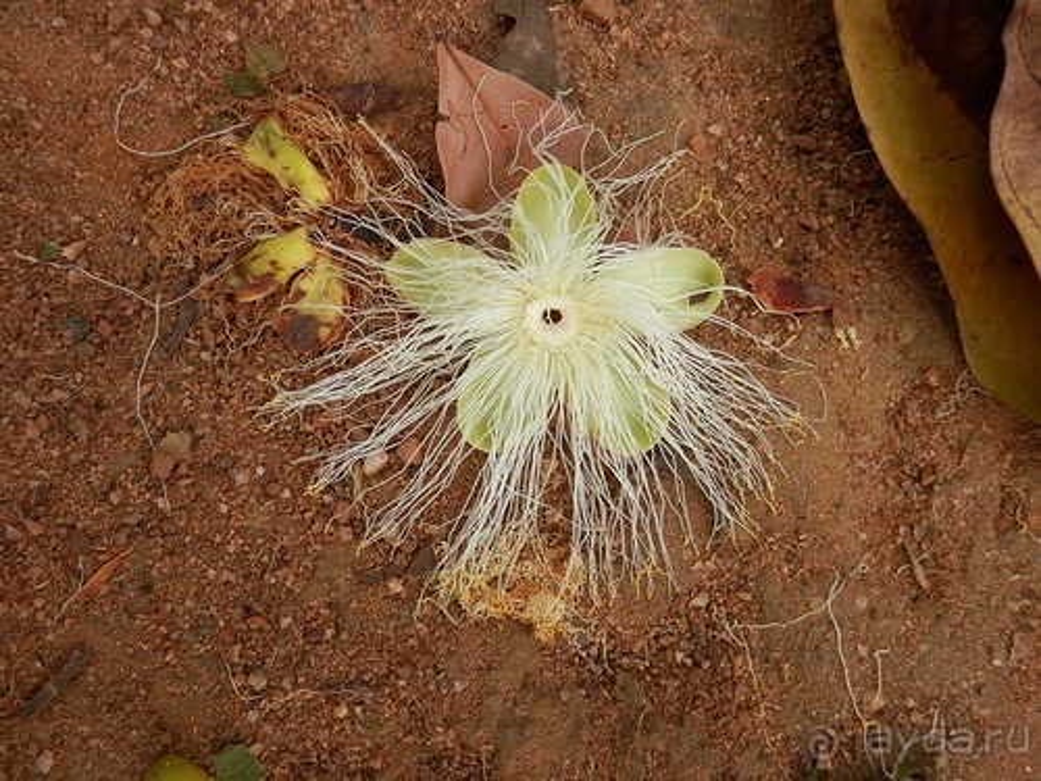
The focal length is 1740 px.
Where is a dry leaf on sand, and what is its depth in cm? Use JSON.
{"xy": [496, 130], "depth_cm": 38.8}
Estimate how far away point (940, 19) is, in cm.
37.2
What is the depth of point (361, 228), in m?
0.393
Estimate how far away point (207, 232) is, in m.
0.388
